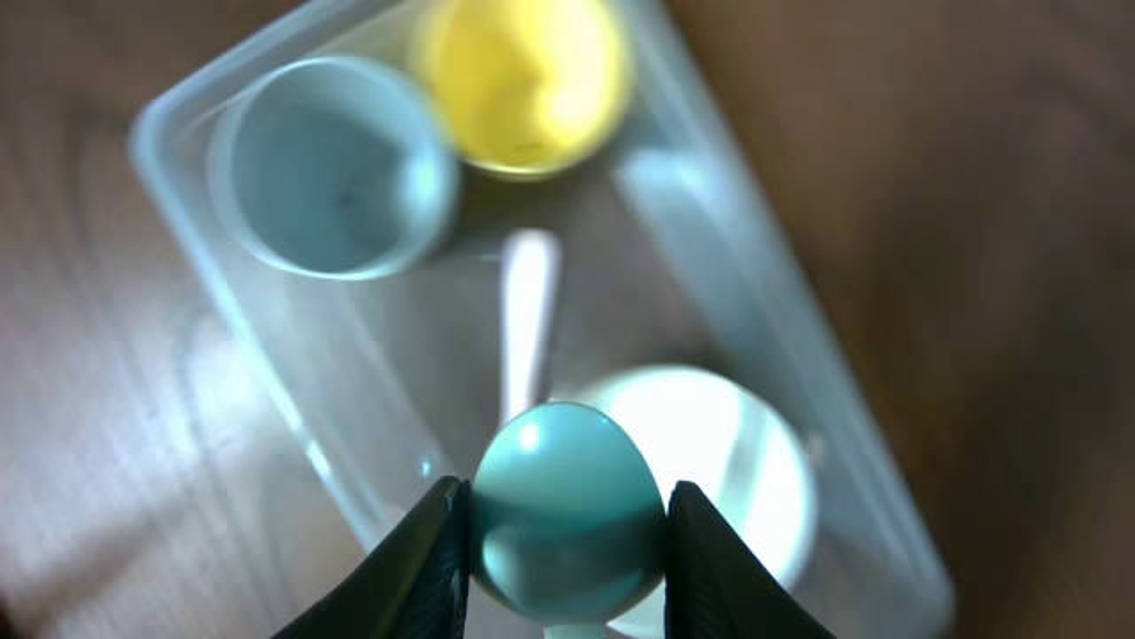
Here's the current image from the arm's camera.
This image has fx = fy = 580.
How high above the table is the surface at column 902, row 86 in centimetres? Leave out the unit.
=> 0.0
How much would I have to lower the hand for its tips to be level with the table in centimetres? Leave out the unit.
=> 21.7
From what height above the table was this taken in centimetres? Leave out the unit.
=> 31.1
